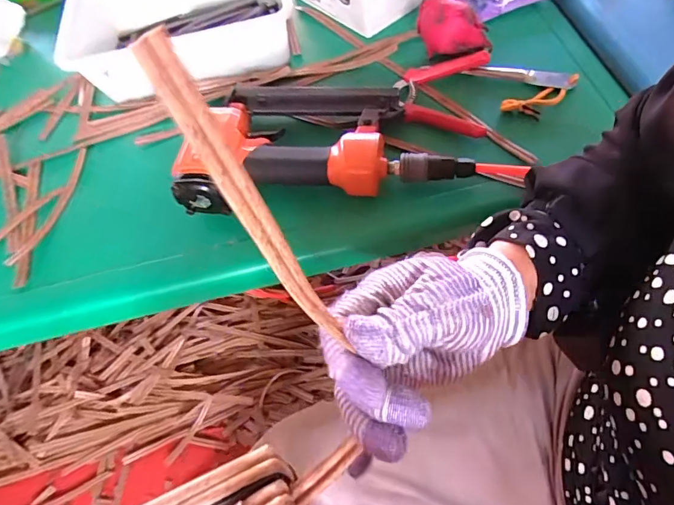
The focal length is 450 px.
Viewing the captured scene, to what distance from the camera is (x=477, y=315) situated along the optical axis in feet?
0.685

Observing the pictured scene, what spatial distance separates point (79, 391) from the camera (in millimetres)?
863

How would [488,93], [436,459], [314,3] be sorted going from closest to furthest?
[436,459]
[488,93]
[314,3]

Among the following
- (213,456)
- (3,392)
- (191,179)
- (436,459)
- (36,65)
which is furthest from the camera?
(3,392)

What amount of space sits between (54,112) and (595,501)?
68.6 cm

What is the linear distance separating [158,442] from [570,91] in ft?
2.737

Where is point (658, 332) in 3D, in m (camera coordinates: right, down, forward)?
(0.160, 0.040, 0.211)

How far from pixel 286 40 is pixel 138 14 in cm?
24.5

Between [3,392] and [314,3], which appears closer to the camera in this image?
[314,3]

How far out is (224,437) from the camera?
2.688 feet

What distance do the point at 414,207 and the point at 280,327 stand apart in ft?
1.711

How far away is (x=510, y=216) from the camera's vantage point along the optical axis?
0.279m

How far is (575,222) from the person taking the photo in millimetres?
263

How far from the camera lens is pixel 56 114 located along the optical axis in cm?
57.8

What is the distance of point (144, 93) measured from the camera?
55.3 centimetres

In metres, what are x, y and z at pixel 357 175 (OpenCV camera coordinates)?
(0.021, -0.074, 0.419)

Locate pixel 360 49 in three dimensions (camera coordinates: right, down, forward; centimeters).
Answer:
(3.2, -25.9, 55.1)

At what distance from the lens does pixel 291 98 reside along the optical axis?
48.8 cm

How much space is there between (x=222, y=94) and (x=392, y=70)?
0.208 meters

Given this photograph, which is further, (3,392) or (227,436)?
(3,392)

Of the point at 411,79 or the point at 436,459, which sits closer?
the point at 436,459

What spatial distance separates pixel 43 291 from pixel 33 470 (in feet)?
1.842

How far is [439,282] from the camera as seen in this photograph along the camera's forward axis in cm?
21.2
